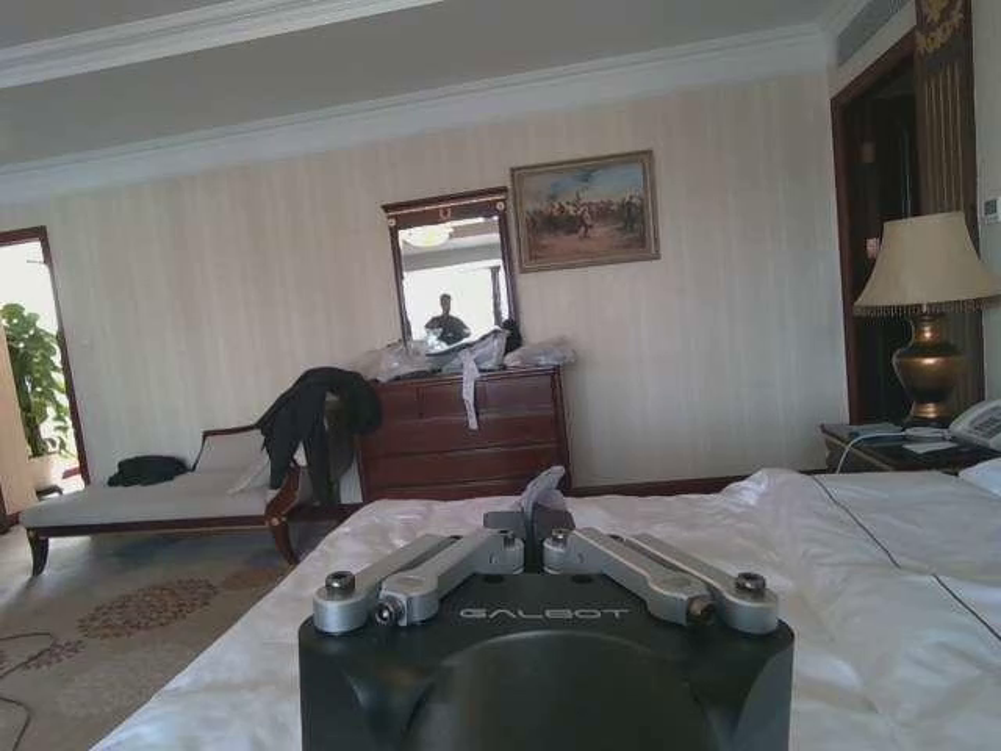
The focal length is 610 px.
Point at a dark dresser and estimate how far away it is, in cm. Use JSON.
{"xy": [426, 454], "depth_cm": 334.8}
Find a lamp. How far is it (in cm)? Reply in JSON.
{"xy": [929, 274], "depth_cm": 200.4}
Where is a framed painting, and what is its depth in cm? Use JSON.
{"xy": [585, 212], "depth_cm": 355.0}
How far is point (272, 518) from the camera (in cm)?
320.3
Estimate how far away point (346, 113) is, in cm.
368.6
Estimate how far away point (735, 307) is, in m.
3.496
